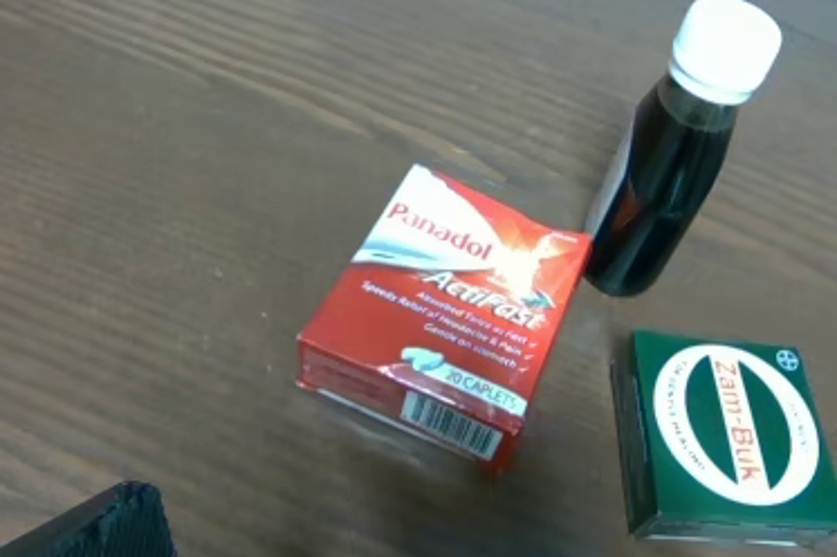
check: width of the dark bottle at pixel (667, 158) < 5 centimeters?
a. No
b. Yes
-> b
